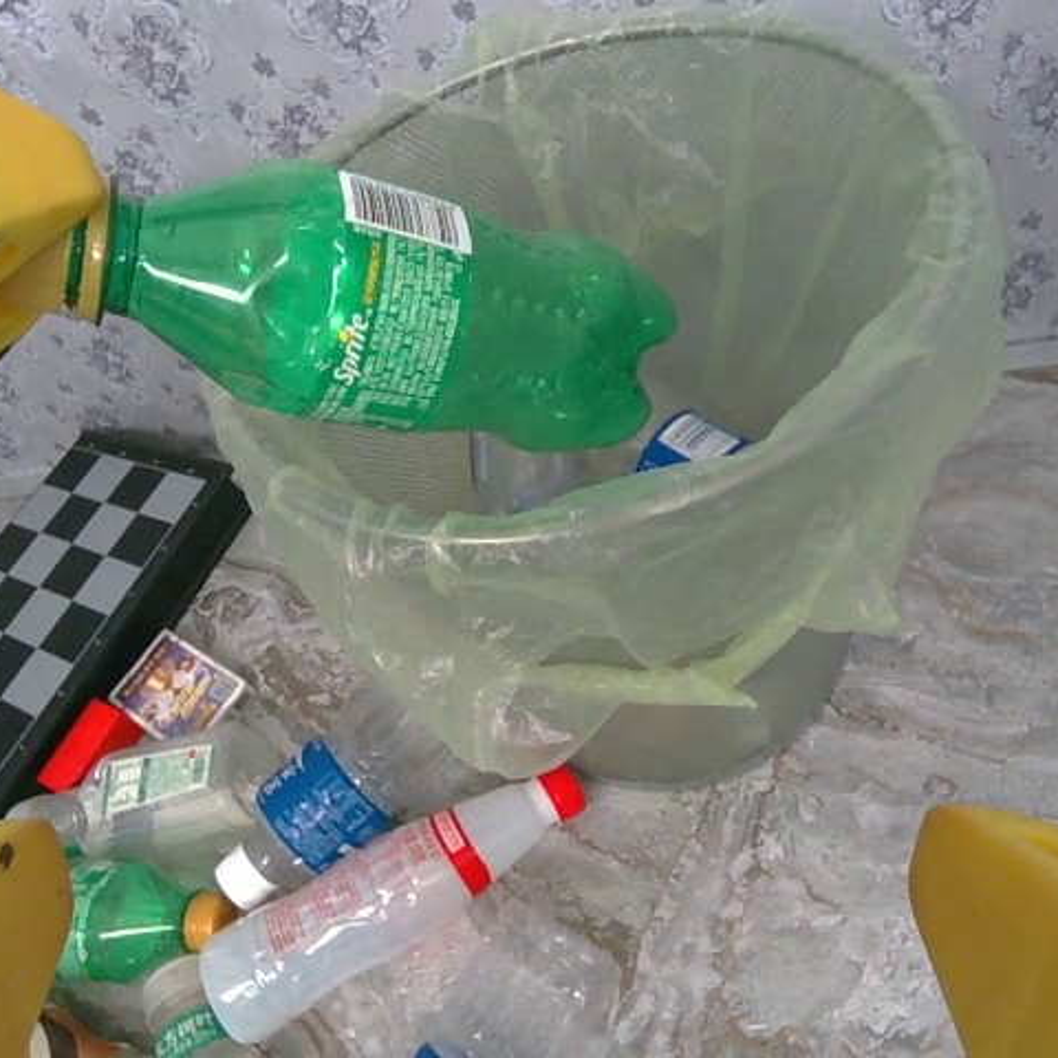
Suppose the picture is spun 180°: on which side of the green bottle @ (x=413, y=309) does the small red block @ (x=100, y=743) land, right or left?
right
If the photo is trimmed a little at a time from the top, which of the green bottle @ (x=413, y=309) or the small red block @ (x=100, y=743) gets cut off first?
the green bottle
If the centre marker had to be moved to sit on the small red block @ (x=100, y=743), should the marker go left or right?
left
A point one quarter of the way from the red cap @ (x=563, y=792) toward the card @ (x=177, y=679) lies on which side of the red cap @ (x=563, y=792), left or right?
left
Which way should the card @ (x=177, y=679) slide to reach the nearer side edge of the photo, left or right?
left
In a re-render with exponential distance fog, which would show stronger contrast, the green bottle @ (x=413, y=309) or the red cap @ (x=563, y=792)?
the green bottle
